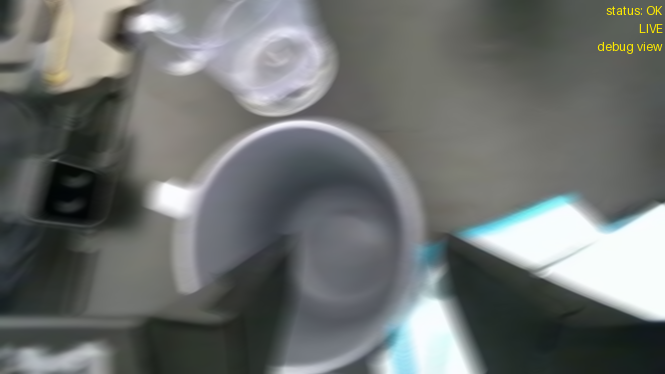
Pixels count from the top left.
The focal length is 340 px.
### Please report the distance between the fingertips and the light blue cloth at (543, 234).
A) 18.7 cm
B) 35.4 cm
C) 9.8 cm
C

